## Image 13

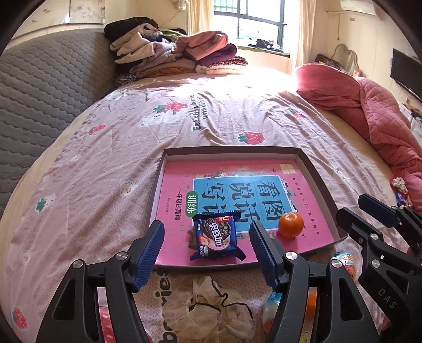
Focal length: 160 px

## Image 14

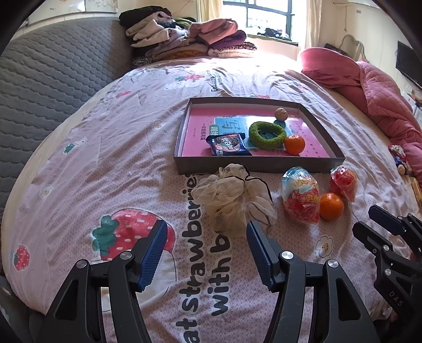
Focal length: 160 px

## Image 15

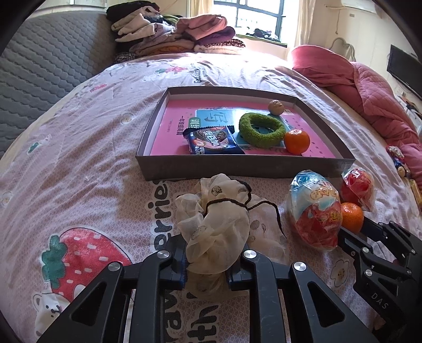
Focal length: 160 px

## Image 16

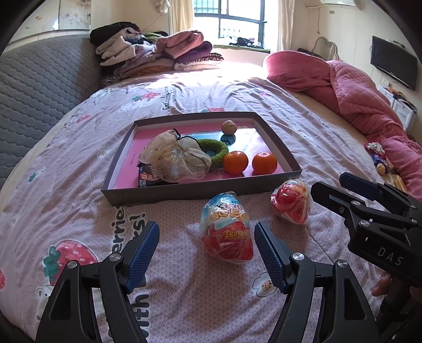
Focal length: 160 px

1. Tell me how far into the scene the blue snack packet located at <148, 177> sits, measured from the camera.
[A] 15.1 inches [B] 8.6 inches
B
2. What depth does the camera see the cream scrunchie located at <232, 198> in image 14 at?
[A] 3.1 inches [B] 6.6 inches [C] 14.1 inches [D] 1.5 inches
B
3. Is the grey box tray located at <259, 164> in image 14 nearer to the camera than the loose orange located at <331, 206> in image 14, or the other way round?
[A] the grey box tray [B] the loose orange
B
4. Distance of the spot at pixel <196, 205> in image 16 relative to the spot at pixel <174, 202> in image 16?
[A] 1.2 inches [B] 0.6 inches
A
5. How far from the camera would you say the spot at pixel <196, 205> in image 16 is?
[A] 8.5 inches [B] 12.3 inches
A
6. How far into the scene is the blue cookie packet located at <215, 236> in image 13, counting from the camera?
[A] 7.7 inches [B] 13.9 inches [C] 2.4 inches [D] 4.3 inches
A
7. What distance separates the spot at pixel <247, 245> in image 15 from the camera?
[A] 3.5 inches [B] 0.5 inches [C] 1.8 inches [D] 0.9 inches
A
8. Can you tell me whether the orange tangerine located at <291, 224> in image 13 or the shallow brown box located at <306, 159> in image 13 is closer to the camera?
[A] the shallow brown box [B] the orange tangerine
B
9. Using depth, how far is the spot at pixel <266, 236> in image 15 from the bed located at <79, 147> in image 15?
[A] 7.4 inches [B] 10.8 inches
B
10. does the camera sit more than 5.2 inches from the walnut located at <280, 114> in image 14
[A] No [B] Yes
B
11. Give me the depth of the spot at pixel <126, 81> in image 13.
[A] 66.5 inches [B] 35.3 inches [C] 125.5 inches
B
